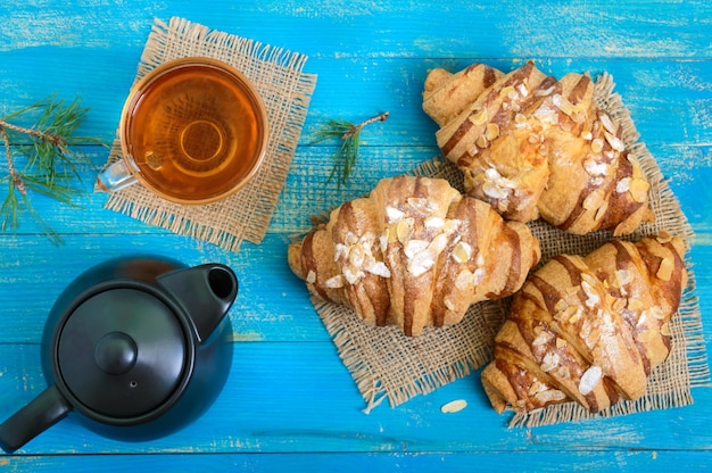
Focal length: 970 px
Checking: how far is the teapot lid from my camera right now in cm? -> 46.2 centimetres.
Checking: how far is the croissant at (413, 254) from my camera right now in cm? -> 54.7 centimetres.
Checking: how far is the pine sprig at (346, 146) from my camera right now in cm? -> 60.9 centimetres.
